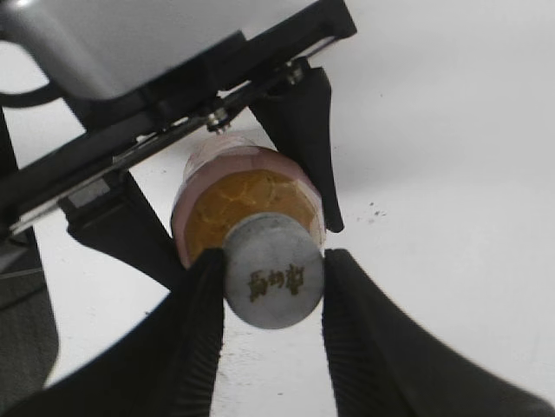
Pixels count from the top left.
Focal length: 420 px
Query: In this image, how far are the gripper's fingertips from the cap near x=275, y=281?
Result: About 0.9 cm.
